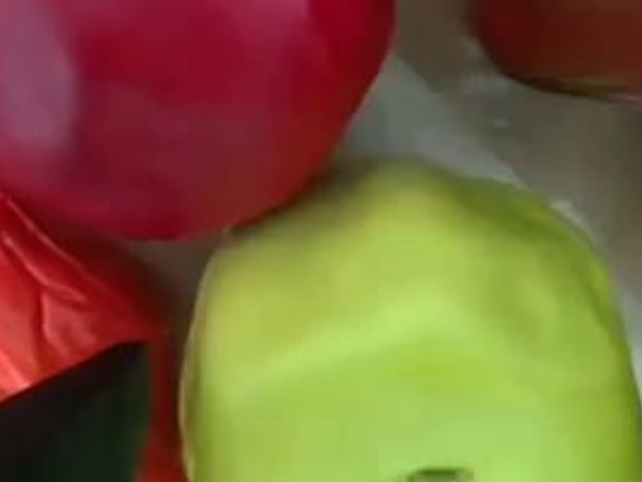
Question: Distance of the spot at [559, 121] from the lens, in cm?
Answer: From where the picture was taken, the spot at [559, 121] is about 14.3 cm away.

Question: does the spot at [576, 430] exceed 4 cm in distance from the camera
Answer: yes

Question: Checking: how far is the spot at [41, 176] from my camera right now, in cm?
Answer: The depth of the spot at [41, 176] is 9.6 cm.

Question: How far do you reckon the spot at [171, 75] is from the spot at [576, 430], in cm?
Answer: The segment joining the spot at [171, 75] and the spot at [576, 430] has a length of 6.4 cm.

